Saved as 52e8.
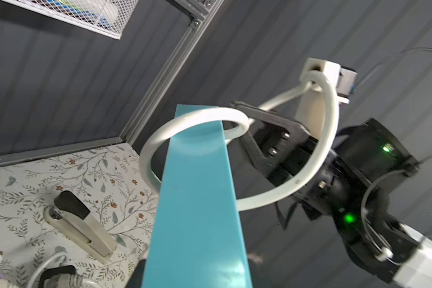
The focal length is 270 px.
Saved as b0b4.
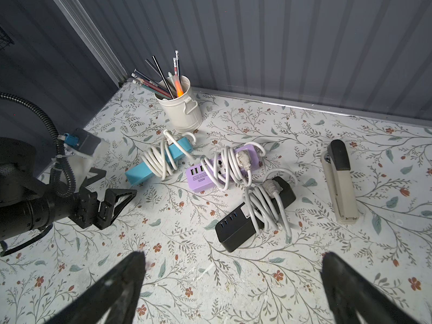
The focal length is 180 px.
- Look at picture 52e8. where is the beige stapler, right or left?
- Left.
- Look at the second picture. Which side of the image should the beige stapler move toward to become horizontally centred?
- Left.
